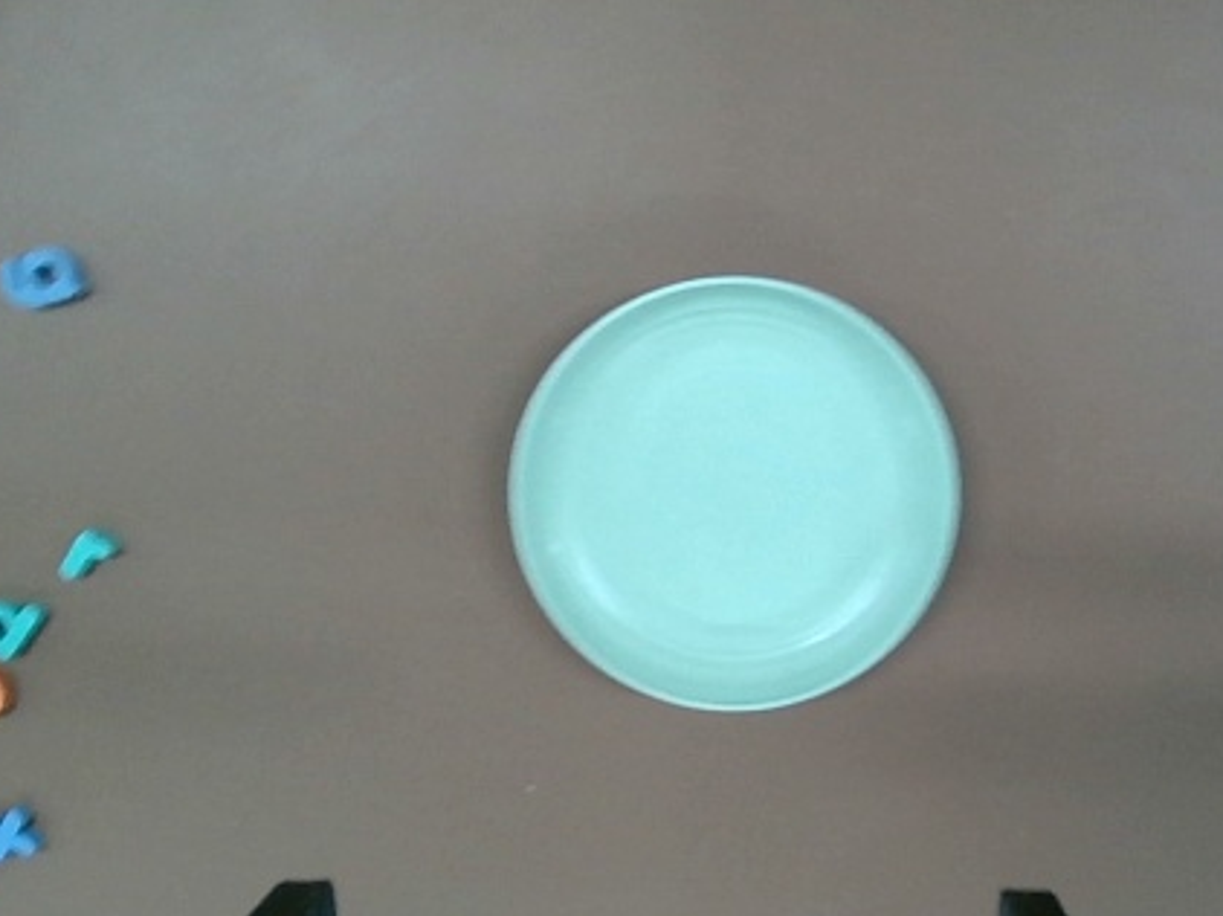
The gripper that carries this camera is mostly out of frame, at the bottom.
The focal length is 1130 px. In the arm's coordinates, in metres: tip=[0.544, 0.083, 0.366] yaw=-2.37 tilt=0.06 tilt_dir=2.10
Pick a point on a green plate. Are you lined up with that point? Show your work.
Green plate: pixel (734, 479)
Where the gripper would land: (732, 498)
Error right in the picture ≈ 0.001 m
Error up in the picture ≈ 0.009 m
Picture right, in the arm's axes = (cos(yaw), sin(yaw)) = (cos(-2.37), sin(-2.37)) = (-0.717, -0.697)
Picture up, in the arm's axes = (-sin(yaw), cos(yaw)) = (0.697, -0.717)
Move = error right × picture right + error up × picture up = 0.001 × (-0.717, -0.697) + 0.009 × (0.697, -0.717) = (0.006, -0.007) m
Target = tip + move = (0.544, 0.083) + (0.006, -0.007) = (0.550, 0.076) m
Distance to move = √(0.006² + (-0.007)²) = 0.009 m
Lined up (within 0.02 m)? 0.009 < 0.02, so yes
